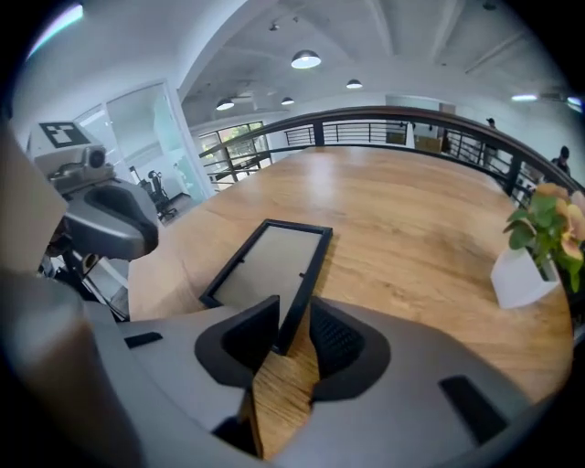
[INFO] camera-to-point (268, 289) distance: 13 centimeters
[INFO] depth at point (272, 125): 97 centimeters
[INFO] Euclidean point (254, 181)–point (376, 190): 37 centimeters
